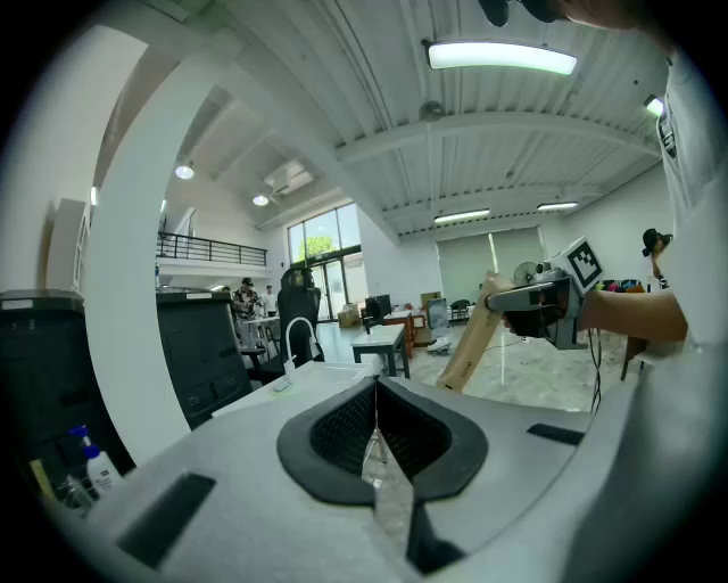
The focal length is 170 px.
Prompt: What is the depth value of the spot at pixel 497,155?
Response: 5.3 ft

Prompt: The spot at pixel 481,251 and the spot at pixel 324,433: distance?
Response: 18.2 ft

Prompt: distance camera the spot at pixel 212,246
Response: 14.2 ft

Prompt: Checking: how far is the spot at pixel 468,252 from my camera right now?
Response: 14.8 ft

